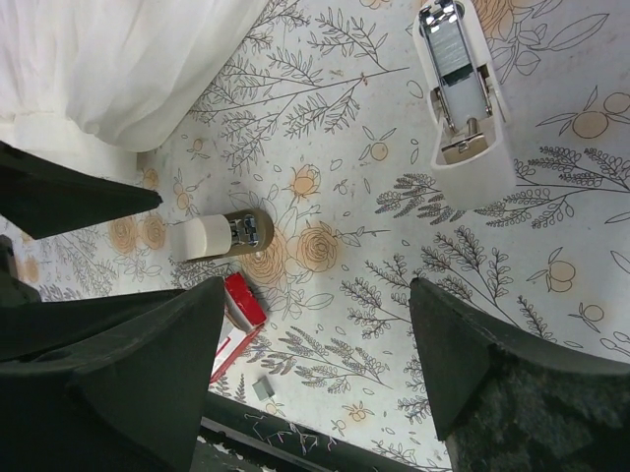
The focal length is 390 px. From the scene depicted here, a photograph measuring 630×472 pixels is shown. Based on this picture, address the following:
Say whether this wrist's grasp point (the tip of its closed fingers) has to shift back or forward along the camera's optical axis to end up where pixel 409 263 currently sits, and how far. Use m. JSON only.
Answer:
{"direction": "forward", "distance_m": 0.045}

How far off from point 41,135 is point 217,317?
27.5 cm

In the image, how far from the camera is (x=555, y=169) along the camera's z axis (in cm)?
15.8

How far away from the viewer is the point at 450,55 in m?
0.16

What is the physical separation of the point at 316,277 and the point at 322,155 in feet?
0.23

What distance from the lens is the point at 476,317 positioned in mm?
102

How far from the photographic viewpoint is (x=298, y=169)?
22.2 centimetres

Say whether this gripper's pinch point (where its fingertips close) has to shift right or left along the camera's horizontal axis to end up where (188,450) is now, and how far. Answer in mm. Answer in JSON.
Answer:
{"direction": "left", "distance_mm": 37}

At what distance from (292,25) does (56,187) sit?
6.12 inches

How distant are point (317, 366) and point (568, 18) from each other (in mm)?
207

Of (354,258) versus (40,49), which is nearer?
(354,258)

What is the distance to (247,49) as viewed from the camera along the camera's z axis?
0.760ft

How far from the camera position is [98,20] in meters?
0.25

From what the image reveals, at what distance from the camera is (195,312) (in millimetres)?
116

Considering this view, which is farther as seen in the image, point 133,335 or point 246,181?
point 246,181

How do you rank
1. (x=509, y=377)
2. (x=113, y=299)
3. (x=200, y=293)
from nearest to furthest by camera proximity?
(x=509, y=377) < (x=200, y=293) < (x=113, y=299)

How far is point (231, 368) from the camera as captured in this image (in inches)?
10.54

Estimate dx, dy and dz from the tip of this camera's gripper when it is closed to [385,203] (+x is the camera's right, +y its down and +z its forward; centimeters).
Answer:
(3.5, -3.8, 4.8)

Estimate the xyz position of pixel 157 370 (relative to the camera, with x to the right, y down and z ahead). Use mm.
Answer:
(-37, 30, 89)

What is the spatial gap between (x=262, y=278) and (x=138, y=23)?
0.17m

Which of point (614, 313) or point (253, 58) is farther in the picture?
point (253, 58)

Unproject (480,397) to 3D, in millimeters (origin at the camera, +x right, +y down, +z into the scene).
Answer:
(36, 35, 85)

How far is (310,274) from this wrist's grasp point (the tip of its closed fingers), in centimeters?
7.6

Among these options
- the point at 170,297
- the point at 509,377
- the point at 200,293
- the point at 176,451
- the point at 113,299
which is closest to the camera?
the point at 509,377

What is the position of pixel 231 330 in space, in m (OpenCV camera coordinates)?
(-0.054, 0.056, 0.239)

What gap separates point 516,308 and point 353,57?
0.15 m

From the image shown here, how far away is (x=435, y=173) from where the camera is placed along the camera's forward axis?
118mm
